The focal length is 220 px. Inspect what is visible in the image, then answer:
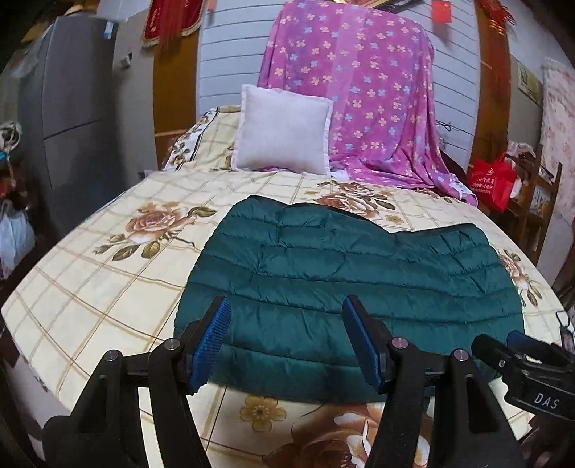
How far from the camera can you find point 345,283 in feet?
0.682

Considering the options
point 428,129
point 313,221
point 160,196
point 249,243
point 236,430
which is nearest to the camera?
point 236,430

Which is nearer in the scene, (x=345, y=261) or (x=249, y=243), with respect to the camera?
(x=345, y=261)

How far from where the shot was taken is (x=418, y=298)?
7.72 inches

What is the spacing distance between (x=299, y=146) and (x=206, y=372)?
2.927ft

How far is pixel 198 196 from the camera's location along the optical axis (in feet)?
1.980

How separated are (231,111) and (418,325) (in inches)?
46.20

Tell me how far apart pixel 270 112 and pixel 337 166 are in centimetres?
39.2

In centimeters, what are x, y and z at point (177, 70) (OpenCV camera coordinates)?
(-67.7, -101.4, 98.2)

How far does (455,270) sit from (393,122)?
0.962m

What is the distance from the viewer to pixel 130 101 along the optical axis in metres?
1.096

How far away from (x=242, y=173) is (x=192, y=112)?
73.5 centimetres

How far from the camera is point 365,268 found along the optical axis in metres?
0.220

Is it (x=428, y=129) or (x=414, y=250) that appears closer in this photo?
(x=414, y=250)

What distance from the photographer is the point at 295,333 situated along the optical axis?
17.1 centimetres

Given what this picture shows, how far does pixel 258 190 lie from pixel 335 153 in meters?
0.563

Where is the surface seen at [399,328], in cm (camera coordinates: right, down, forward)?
(11.2, 9.2, 18.7)

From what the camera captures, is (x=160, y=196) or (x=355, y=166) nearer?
(x=160, y=196)

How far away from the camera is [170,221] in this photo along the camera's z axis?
1.579 ft

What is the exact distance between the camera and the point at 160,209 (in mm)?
534

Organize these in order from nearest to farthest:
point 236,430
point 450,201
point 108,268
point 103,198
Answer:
1. point 236,430
2. point 108,268
3. point 450,201
4. point 103,198

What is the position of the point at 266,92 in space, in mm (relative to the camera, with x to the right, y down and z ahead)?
(-91, -603, 814)

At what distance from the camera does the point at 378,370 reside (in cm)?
6.3
